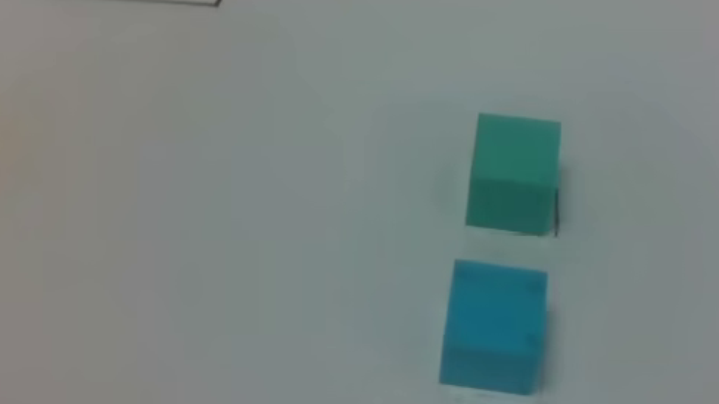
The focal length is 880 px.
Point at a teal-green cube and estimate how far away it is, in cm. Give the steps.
Location: (516, 171)
Endpoints: (509, 230), (522, 118)
Span in the image = √((522 − 509)² + (230 − 118)²) = 113 px
True span ≈ 5.3 cm
Depth = focal length × true span ÷ span in the image = 880 × 5.3 ÷ 113 = 41.3 cm
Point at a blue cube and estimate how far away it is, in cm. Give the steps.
Location: (494, 325)
Endpoints: (488, 389), (505, 265)
Span in the image = √((505 − 488)² + (389 − 265)²) = 125 px
True span ≈ 5.3 cm
Depth = focal length × true span ÷ span in the image = 880 × 5.3 ÷ 125 = 37.3 cm
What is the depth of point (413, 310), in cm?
39.9
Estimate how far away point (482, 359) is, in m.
0.362
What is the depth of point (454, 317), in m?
0.364
